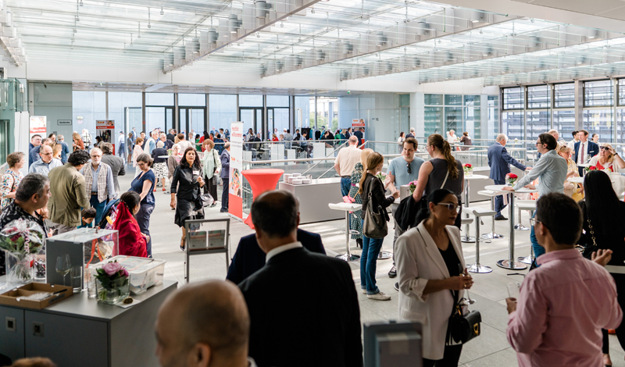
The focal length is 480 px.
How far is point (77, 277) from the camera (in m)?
2.99
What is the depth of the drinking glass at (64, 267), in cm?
295.5
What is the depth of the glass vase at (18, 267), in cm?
304.5
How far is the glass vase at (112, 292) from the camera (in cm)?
280.3
